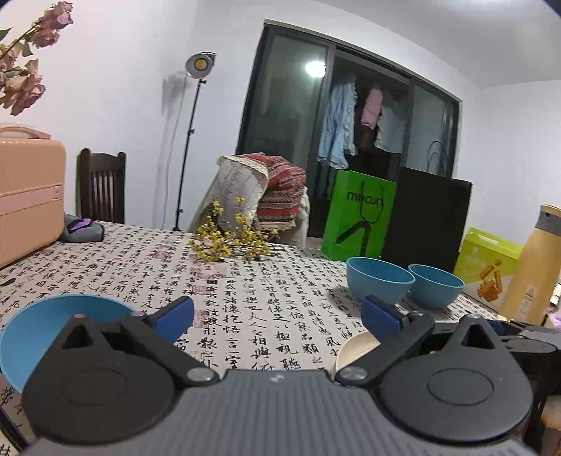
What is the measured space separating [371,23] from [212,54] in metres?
1.666

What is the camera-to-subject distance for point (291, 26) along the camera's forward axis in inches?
71.39

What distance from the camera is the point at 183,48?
1595mm

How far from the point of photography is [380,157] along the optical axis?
10.284 ft

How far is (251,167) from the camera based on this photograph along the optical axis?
4.019 feet

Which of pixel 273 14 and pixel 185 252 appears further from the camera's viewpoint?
pixel 273 14

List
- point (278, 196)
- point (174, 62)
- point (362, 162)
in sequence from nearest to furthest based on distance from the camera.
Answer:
point (278, 196) < point (174, 62) < point (362, 162)

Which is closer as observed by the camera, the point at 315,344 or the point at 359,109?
the point at 315,344

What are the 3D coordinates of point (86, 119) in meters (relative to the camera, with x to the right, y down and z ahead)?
(-0.723, -0.433, 0.724)

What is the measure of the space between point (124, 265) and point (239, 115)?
1.775 meters

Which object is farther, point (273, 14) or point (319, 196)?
point (319, 196)

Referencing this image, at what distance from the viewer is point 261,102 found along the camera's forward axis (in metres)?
2.043

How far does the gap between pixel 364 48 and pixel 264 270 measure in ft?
8.095

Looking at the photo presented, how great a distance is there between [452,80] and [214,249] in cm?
326.0

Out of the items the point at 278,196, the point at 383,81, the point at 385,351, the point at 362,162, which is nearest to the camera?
the point at 385,351

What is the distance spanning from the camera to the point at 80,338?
7.3 cm

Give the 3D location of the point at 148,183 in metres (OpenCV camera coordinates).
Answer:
(-0.921, -0.356, 1.682)

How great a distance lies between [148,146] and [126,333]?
1.773m

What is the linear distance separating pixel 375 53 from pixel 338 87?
70.6cm

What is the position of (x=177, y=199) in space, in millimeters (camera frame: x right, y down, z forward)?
(-738, -251, 1812)

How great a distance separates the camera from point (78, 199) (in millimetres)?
770

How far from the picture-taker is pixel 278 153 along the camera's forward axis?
7.177ft

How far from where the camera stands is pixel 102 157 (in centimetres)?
87.5
